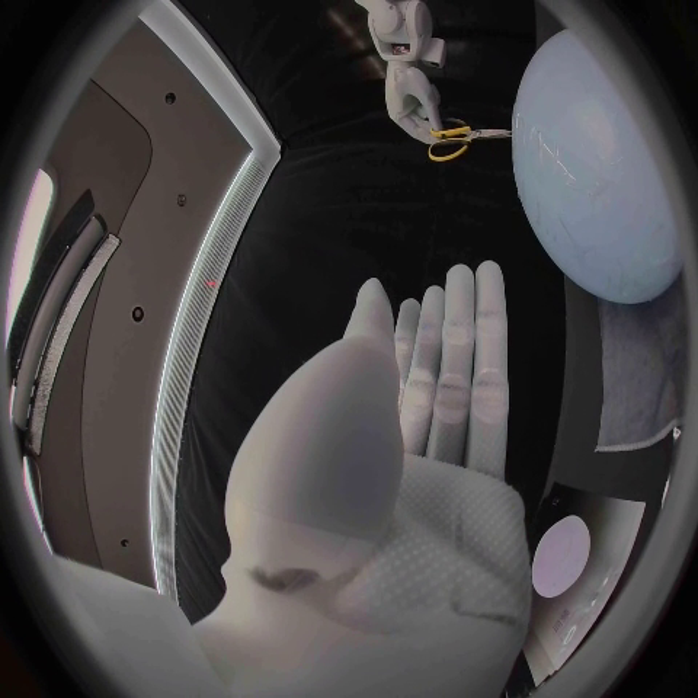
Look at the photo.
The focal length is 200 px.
**Let me check the distance from the spot at pixel column 245, row 230 to the spot at pixel column 483, row 166. Measure in inches.**
58.6 inches

**Let me check the distance from the spot at pixel column 220, row 326 to the spot at pixel column 231, row 326. Measure in inches.**
5.6 inches

**Let me check the distance from the spot at pixel column 450, row 178 to the spot at pixel column 181, row 412. Measure in inches.**
75.8 inches

**Order the spot at pixel column 231, row 326 and the spot at pixel column 245, row 230 by distance to the camera: which is closest?**
The spot at pixel column 231, row 326

**depth from camera for the spot at pixel column 239, row 416
Measure in inches.**
34.2 inches

**Give me the range from the camera to the spot at pixel column 450, row 178. Measure in inches.**
26.6 inches

**Where along the depth axis is the spot at pixel column 181, row 412, counting from the camera, in inches?**
41.9 inches

